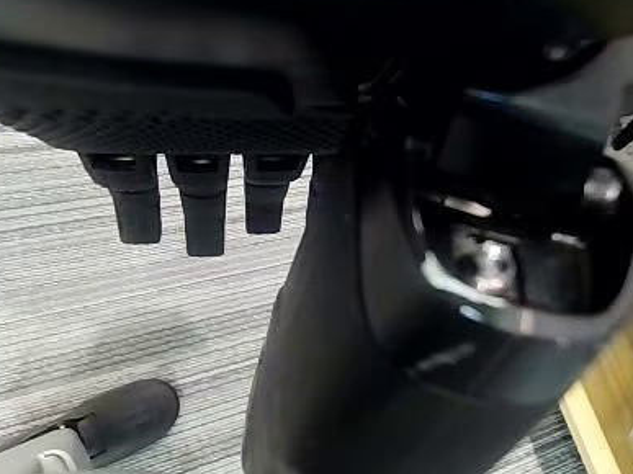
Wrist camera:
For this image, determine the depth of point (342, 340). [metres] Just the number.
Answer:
0.072
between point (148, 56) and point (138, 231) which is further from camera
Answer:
point (138, 231)
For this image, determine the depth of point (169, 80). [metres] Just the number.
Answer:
0.061
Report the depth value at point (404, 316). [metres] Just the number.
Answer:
0.063
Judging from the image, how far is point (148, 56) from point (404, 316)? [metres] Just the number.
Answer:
0.044
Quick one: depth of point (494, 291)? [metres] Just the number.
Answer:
0.060
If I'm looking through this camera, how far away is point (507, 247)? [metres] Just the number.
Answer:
0.064
